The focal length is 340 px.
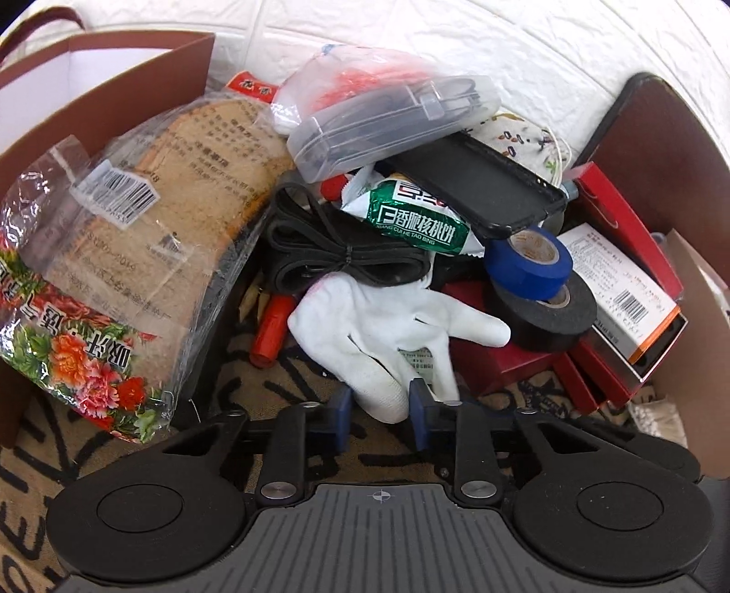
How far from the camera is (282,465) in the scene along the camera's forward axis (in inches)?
2.72

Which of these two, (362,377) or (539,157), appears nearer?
(362,377)

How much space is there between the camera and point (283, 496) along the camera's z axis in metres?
0.058

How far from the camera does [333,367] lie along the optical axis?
6.20 inches

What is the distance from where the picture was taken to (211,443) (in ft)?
0.263

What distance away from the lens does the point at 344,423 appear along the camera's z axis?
0.102 metres

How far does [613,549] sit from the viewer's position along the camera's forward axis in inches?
1.40

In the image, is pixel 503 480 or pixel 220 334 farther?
pixel 220 334

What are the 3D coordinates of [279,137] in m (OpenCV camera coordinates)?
(-0.061, -0.105, 0.184)

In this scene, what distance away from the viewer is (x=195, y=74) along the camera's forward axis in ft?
0.590

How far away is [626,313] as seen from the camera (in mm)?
191

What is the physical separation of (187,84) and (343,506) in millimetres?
264

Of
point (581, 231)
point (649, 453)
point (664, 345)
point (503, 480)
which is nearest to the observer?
point (503, 480)

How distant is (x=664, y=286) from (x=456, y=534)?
0.278 meters

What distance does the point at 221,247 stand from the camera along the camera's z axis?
12.9 cm

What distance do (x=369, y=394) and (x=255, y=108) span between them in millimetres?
186

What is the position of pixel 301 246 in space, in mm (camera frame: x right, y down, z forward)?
(-38, -31, 165)

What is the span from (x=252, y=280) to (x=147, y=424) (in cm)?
10.6

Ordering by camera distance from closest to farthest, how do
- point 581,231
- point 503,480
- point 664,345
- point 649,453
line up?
point 503,480
point 649,453
point 664,345
point 581,231

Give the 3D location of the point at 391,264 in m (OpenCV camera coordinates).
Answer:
(0.007, -0.024, 0.184)

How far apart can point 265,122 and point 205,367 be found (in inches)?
6.05

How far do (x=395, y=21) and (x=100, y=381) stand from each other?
29.3 centimetres

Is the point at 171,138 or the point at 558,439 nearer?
the point at 558,439
